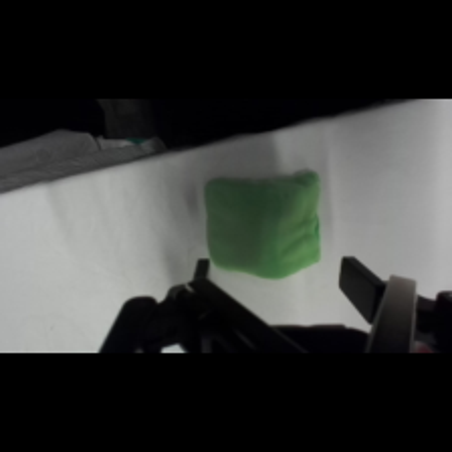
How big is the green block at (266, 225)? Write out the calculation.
Physical size ≈ 9.2 cm
Opposite edges: (208, 229), (316, 223)
Size in the image = √((316 - 208)² + (229 - 223)²) = 108 px
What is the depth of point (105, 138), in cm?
103.7
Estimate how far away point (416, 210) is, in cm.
21.9
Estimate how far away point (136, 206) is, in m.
0.213
